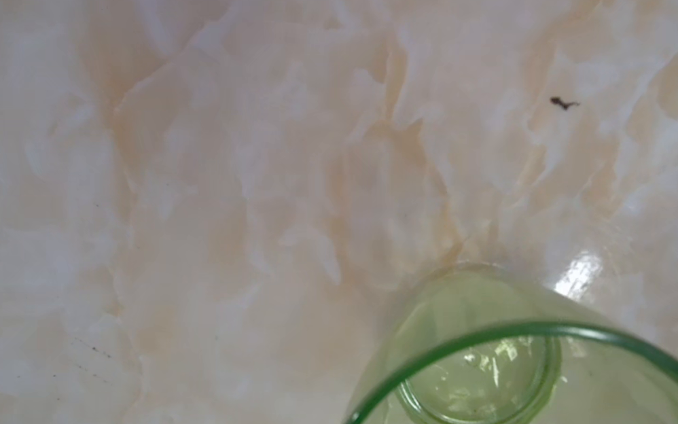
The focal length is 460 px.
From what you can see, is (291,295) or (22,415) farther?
(22,415)

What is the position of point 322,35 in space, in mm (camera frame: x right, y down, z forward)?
(-4, -54, 163)

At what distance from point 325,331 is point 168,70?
0.102 m

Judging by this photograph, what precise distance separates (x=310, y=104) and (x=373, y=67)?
2.5 cm

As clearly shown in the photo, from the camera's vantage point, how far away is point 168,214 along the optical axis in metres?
0.178

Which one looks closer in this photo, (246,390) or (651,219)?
(651,219)

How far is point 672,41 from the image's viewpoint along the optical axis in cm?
14.5

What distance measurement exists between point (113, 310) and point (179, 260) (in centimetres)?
3.4

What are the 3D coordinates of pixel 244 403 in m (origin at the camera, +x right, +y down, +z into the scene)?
(-0.037, 0.073, 0.180)

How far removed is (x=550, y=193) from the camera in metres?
0.154

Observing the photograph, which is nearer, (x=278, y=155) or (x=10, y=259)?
(x=278, y=155)

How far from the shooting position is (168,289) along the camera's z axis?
18.0 cm

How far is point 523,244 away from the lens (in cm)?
15.7

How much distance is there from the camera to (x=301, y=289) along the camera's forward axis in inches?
6.77

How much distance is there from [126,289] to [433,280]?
117 millimetres

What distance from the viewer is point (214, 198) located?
0.174m

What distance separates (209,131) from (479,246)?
0.338ft

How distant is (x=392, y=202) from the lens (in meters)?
0.164

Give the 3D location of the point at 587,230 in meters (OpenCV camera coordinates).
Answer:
(0.088, 0.006, 0.153)

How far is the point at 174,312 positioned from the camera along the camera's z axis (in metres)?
0.181

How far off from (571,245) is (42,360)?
0.210 m
